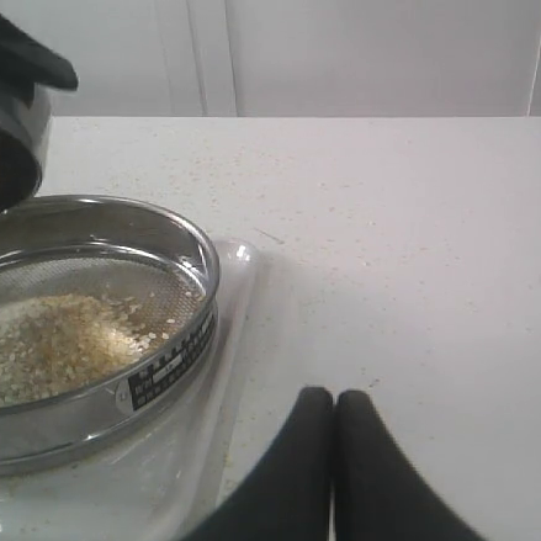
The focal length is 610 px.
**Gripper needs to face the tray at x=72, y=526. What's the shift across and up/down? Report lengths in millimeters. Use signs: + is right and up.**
(-125, -148)

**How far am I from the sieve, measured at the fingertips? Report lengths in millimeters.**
346

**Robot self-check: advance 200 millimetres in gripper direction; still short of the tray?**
No

